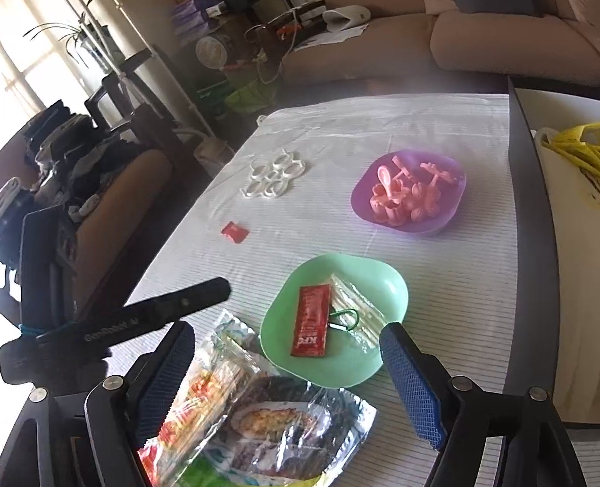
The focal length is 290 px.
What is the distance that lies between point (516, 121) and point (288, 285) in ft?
0.980

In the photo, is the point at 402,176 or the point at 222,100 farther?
the point at 222,100

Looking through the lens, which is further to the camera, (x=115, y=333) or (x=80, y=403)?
(x=115, y=333)

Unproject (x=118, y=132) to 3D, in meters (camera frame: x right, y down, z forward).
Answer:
(-0.676, -0.418, 0.877)

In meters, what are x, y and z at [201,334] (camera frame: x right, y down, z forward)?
(-0.121, 0.113, 0.332)

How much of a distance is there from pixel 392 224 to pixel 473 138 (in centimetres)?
19.8

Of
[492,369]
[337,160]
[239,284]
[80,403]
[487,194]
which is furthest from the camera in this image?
[337,160]

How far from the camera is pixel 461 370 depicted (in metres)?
0.197

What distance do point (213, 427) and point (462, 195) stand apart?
34.8 centimetres

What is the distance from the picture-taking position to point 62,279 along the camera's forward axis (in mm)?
138

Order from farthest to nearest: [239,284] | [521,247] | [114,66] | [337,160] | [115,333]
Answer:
[114,66]
[337,160]
[239,284]
[521,247]
[115,333]

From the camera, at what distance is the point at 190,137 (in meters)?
1.200

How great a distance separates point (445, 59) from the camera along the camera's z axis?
0.694m

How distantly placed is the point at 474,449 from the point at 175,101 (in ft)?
5.542

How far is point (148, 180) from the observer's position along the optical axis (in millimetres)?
870

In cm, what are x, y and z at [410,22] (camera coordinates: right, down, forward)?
(44.3, -86.1, 83.5)

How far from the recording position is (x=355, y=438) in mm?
185

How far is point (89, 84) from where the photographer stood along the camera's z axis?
1030 millimetres

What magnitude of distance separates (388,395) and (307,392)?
7.2 centimetres

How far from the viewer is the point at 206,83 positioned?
1.592 m

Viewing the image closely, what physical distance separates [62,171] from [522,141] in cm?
121.9

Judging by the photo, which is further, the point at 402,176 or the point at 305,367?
the point at 402,176

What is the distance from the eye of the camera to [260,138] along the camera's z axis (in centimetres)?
58.6
